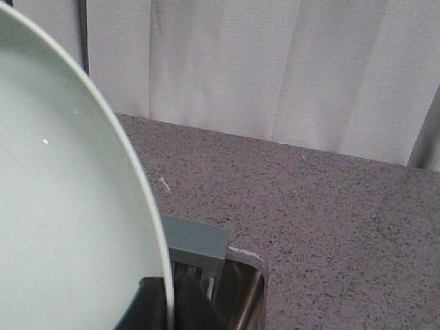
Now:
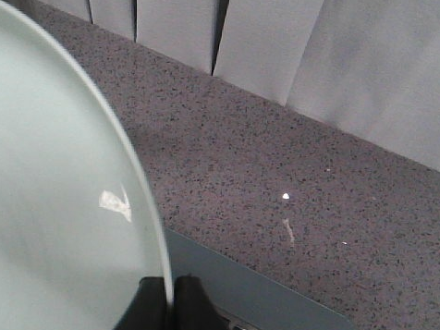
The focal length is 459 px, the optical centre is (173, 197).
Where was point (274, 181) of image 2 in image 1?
[148, 159]
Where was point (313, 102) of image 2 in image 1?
[167, 108]
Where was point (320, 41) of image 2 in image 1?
[157, 57]
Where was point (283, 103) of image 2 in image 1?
[146, 115]
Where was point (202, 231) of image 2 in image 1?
hidden
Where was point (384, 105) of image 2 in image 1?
[212, 95]
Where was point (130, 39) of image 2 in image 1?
hidden
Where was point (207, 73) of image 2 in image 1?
hidden
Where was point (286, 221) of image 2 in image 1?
[161, 179]
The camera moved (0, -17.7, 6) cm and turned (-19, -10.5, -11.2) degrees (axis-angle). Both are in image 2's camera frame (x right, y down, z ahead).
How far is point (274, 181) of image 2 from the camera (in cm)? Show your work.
In image 1: (148, 159)
Lens distortion: small
Without the rotation = (148, 159) rotated by (19, 10.5, 11.2) degrees = (259, -1)
Shift in y = -1 − 181 = -182 px
Pixels from centre = -1 − 197 = -198 px
Depth = (focal length × move down − pixels from centre × move ahead) ÷ shift = (459 × (-17.7) − (-198) × 6) ÷ (-182) = (-8124.3 − (-1188)) ÷ (-182) = -6936.3 ÷ (-182) = 38.1 cm
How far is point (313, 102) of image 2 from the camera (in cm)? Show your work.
In image 1: (167, 108)
Lens distortion: small
Without the rotation = (167, 108) rotated by (19, 10.5, 11.2) degrees = (294, -61)
Shift in y = -61 − 102 = -163 px
Pixels from centre = -61 − 197 = -258 px
Depth = (focal length × move down − pixels from centre × move ahead) ÷ shift = (459 × (-17.7) − (-258) × 6) ÷ (-163) = (-8124.3 − (-1548)) ÷ (-163) = -6576.3 ÷ (-163) = 40.3 cm
